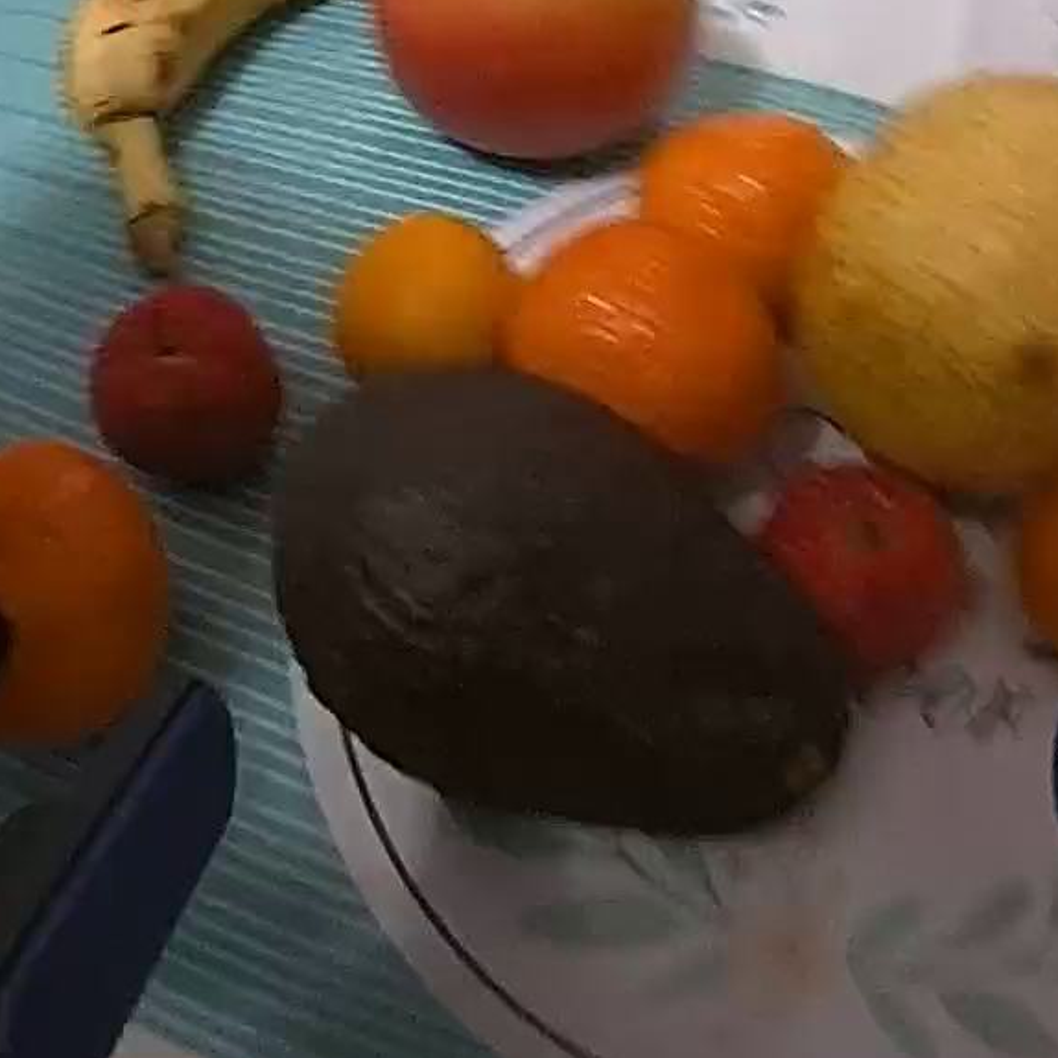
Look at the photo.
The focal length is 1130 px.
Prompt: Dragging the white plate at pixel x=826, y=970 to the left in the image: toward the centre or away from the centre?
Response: toward the centre

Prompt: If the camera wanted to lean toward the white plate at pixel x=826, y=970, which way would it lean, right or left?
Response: right

